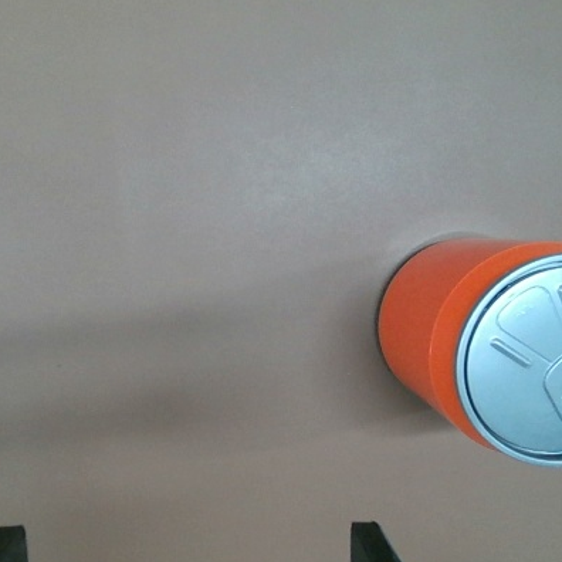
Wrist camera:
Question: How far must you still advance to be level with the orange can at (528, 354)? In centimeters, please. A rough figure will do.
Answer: 25 centimeters

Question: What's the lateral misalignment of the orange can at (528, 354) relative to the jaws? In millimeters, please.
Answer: right 240 millimeters

